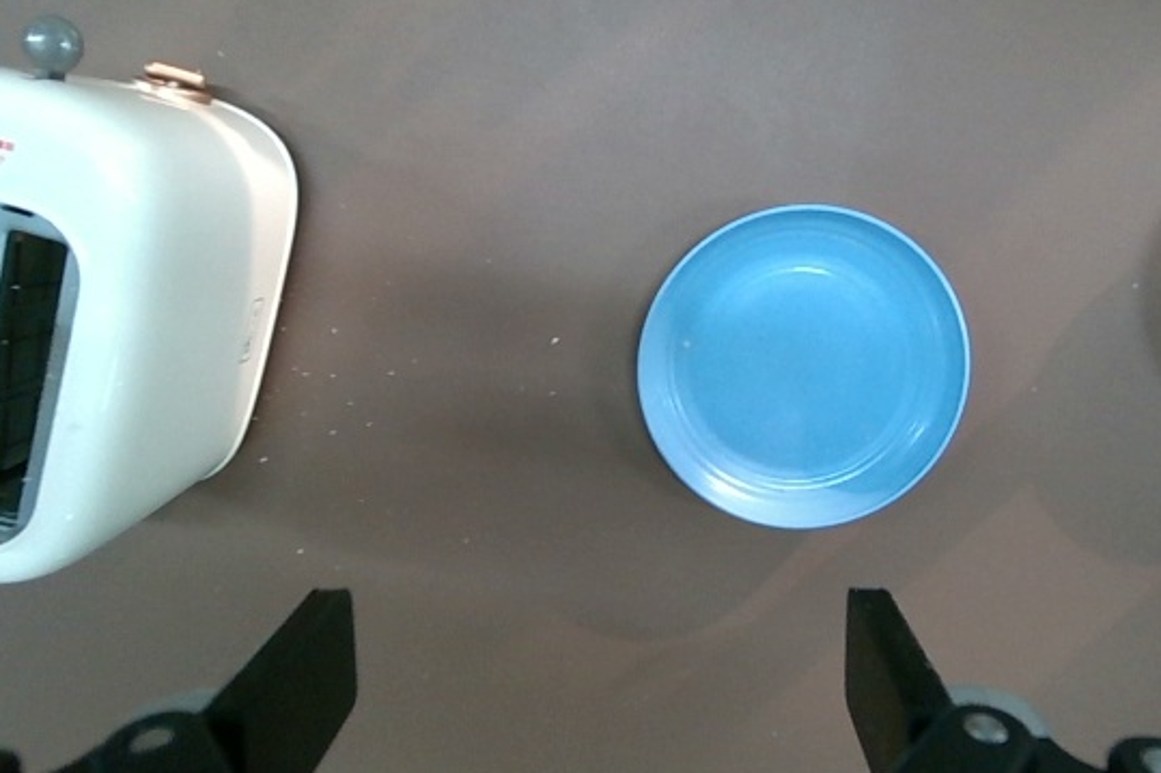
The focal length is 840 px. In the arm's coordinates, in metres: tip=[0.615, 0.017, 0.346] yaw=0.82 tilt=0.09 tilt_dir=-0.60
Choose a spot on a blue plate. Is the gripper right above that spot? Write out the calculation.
Blue plate: at (806, 362)
Where the gripper would land: (632, 292)
Gap right in the image ~ 0.108 m
Gap up in the image ~ -0.045 m
Image right, in the arm's axes = (cos(yaw), sin(yaw)) = (cos(0.82), sin(0.82)) = (0.682, 0.731)
Image up, in the arm's axes = (-sin(yaw), cos(yaw)) = (-0.731, 0.682)
Move = gap right * image right + gap up * image up = 0.108 * (0.682, 0.731) + (-0.045) * (-0.731, 0.682) = (0.107, 0.048) m
New position = tip + move = (0.615, 0.017) + (0.107, 0.048) = (0.722, 0.065) m
Length of the move = sqrt(0.107**2 + 0.048**2) = 0.117 m
Lined up (within 0.02 m)? 0.117 >= 0.02, so no
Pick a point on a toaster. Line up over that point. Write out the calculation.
Toaster: at (154, 306)
Where the gripper would land: (632, 292)
Gap right in the image ~ -0.206 m
Gap up in the image ~ 0.024 m
Image right, in the arm's axes = (cos(yaw), sin(yaw)) = (cos(0.82), sin(0.82)) = (0.682, 0.731)
Image up, in the arm's axes = (-sin(yaw), cos(yaw)) = (-0.731, 0.682)
Move = gap right * image right + gap up * image up = -0.206 * (0.682, 0.731) + 0.024 * (-0.731, 0.682) = (-0.158, -0.134) m
New position = tip + move = (0.615, 0.017) + (-0.158, -0.134) = (0.457, -0.117) m
Length of the move = sqrt((-0.158)**2 + (-0.134)**2) = 0.207 m
Lined up to begin with (within 0.02 m)? 0.207 >= 0.02, so no
